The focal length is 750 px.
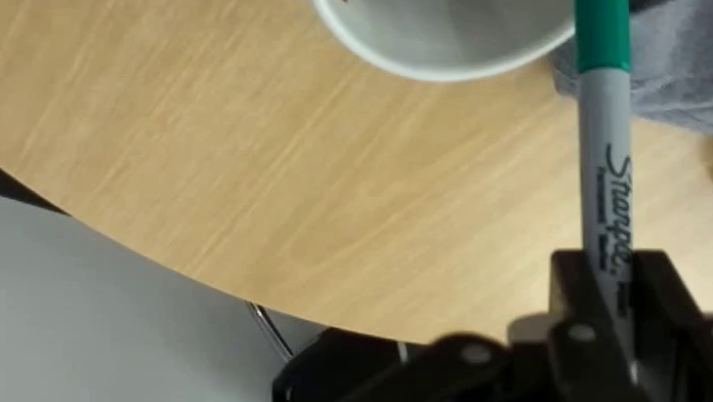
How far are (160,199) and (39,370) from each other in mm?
1035

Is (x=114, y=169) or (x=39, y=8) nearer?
(x=39, y=8)

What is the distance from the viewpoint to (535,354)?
125 millimetres

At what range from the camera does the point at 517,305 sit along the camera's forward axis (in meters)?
0.566

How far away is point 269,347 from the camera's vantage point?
168.0 centimetres

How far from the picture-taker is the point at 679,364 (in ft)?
0.414

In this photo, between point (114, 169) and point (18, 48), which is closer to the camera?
point (18, 48)

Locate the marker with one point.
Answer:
[604, 104]

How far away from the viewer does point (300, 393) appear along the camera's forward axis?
1.391 meters

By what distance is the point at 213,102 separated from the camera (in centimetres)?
38.1

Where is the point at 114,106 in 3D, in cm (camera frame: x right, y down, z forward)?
(-11.3, -4.5, 38.1)

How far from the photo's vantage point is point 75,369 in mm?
1388

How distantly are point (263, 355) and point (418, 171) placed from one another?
1304 millimetres

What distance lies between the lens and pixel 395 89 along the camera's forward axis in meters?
0.379

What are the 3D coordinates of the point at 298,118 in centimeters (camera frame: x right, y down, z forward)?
(-2.8, -4.2, 39.2)

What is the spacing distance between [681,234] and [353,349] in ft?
2.864

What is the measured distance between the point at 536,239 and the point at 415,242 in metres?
0.082

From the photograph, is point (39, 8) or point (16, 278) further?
point (16, 278)
